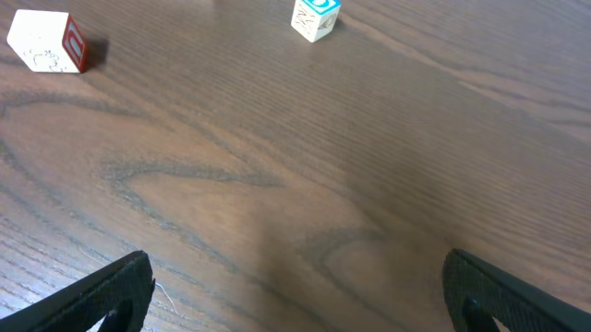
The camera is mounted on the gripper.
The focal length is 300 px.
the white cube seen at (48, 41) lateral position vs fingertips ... left 163 millimeters
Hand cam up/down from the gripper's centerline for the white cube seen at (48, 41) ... up
